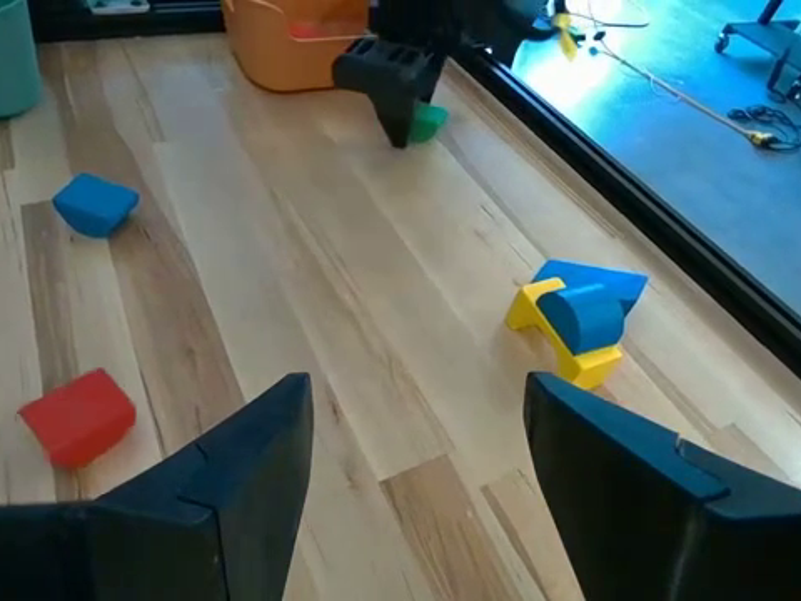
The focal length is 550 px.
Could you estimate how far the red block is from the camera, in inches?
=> About 9.2 inches
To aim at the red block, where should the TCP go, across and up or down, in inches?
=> 5.5 inches to the left, 2.8 inches down
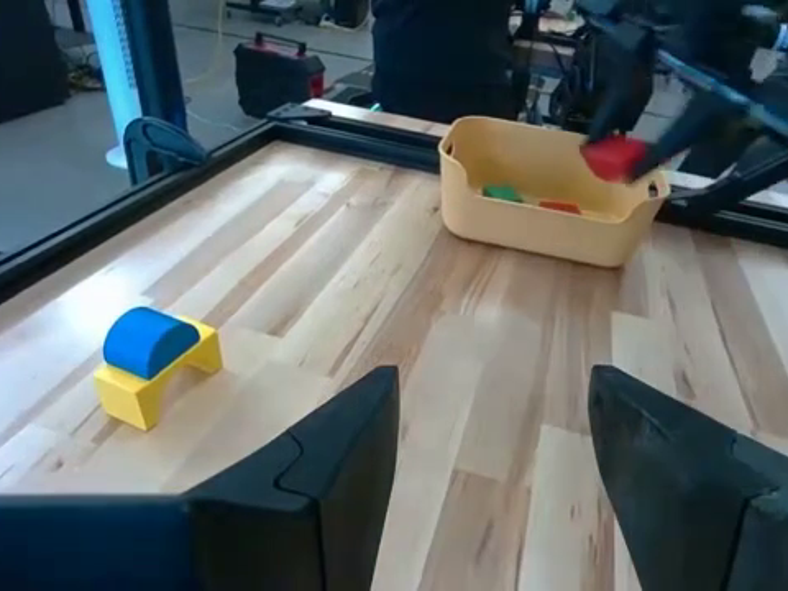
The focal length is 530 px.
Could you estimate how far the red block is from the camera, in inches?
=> About 14.0 inches
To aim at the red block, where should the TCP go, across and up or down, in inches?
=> 3.9 inches to the right, 1.0 inches up
